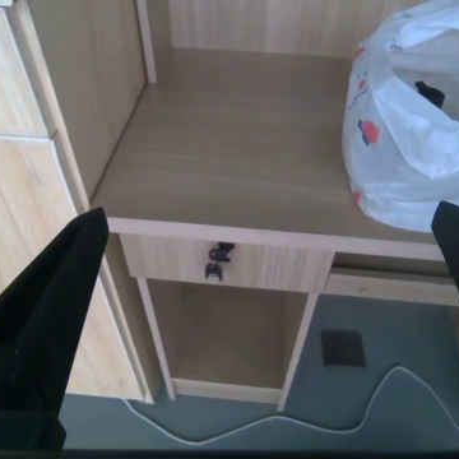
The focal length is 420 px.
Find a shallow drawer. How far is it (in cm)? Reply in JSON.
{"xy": [276, 268], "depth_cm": 58.8}
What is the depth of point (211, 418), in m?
1.020
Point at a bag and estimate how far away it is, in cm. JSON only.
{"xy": [426, 153], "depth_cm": 41.5}
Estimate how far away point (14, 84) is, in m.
0.399
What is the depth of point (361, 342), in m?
1.153
